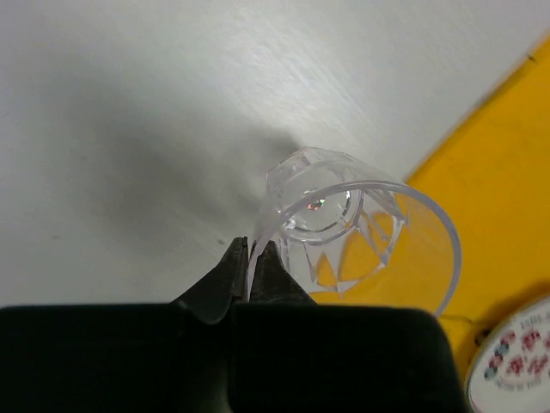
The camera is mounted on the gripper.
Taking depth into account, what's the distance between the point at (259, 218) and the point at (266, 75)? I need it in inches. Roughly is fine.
4 inches
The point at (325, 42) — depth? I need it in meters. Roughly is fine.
0.23 meters
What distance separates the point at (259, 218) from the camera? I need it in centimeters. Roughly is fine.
26 centimeters
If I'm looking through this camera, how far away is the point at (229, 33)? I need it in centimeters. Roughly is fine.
22 centimeters
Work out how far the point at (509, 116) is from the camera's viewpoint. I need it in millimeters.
271 millimeters
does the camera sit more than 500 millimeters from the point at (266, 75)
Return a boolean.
false
